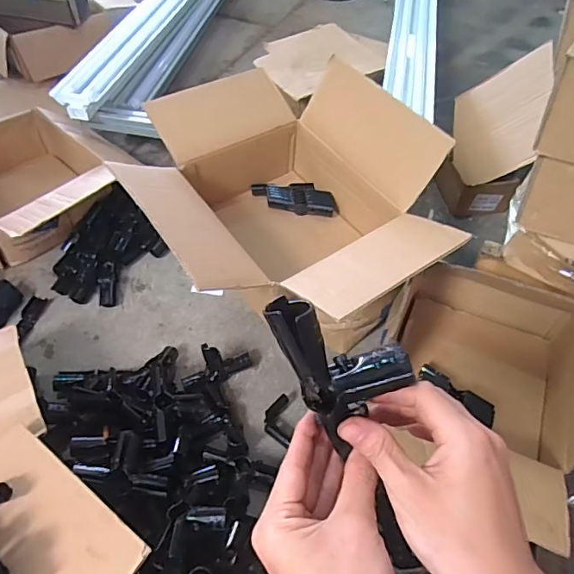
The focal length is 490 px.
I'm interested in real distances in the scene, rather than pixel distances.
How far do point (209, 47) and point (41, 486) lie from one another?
153.2cm

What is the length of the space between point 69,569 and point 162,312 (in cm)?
51.2

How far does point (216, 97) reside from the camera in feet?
2.935

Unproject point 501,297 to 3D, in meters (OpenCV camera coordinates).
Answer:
(0.447, 0.022, 1.022)

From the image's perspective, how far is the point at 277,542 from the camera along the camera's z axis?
11.47 inches

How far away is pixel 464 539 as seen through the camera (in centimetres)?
27.3

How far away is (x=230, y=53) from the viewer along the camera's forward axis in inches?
66.68

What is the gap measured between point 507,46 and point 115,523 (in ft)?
6.337

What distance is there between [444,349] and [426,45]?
0.876 m

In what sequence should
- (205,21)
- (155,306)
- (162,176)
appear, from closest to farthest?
(162,176) < (155,306) < (205,21)

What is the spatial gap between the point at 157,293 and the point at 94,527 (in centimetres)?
51.6

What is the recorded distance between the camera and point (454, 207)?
116.5 cm

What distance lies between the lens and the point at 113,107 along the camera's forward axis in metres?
1.216

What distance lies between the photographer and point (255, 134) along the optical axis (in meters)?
0.933

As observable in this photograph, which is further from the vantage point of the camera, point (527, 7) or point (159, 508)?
point (527, 7)

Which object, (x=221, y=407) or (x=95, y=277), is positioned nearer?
(x=221, y=407)

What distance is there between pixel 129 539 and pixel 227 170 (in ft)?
2.092

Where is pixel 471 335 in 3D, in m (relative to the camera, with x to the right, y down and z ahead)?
(0.349, 0.092, 0.923)

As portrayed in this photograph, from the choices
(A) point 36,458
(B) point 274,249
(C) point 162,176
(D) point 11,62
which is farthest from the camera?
(D) point 11,62

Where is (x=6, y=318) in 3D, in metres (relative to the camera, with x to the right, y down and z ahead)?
(-0.556, 0.062, 0.970)

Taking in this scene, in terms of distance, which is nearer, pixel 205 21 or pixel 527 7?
pixel 205 21

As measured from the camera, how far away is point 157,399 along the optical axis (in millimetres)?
774

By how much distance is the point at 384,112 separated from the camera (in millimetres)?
793
